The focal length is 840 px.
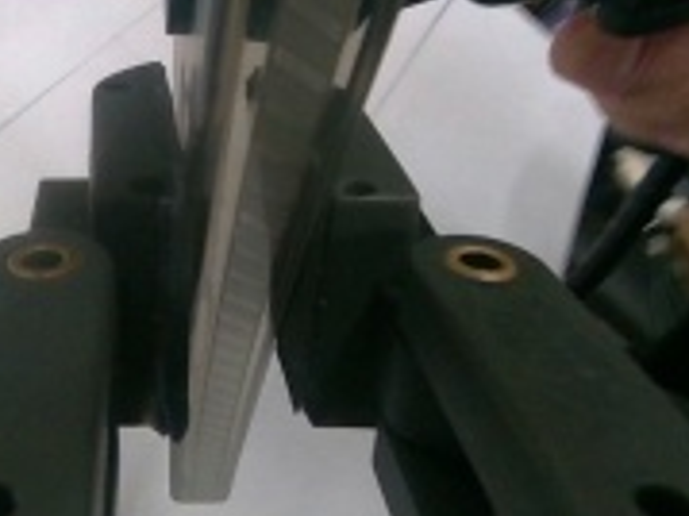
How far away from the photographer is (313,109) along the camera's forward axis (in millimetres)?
72

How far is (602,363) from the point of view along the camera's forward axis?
0.073m

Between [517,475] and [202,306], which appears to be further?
[202,306]

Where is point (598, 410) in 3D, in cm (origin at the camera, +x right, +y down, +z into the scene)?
(1.8, 1.1, 6.8)

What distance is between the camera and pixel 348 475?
25.9 cm

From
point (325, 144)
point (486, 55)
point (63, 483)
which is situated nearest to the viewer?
point (63, 483)

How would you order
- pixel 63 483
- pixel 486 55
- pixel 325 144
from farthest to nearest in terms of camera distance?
1. pixel 486 55
2. pixel 325 144
3. pixel 63 483

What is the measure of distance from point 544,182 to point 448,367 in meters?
0.352

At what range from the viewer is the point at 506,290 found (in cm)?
8.1

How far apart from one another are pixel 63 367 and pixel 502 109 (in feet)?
1.238

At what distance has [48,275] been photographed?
0.075 meters

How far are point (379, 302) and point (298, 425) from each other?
6.77 inches

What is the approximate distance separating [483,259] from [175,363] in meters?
0.034

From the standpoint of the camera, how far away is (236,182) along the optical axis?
0.250 ft

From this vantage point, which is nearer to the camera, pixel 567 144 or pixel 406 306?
pixel 406 306

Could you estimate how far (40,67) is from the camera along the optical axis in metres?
0.252

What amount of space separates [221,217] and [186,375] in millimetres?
24

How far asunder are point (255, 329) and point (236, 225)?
1.7 cm

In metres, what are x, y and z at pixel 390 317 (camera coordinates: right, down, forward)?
(0.004, 0.006, 0.089)

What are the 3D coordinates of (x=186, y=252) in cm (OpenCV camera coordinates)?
(-1.7, -0.1, 8.7)

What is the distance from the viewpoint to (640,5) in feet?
0.464

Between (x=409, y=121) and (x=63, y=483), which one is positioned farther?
(x=409, y=121)

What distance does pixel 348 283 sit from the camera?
3.50 inches
